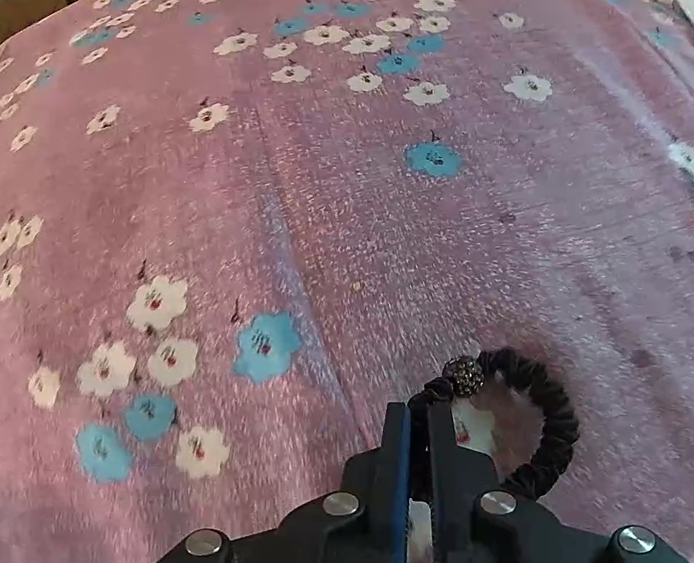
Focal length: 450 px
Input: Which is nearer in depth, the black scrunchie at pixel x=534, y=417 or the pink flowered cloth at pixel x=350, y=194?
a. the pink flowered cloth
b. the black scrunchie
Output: b
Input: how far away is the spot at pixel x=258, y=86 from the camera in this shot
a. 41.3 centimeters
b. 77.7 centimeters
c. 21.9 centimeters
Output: c
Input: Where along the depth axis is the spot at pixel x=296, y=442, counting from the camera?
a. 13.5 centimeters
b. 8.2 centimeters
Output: a
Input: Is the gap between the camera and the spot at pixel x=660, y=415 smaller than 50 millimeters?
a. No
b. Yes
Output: a
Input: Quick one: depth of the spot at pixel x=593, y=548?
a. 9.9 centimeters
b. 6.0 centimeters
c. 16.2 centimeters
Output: b
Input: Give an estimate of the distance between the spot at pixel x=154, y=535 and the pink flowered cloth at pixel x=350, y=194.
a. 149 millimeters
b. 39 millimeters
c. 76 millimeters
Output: a
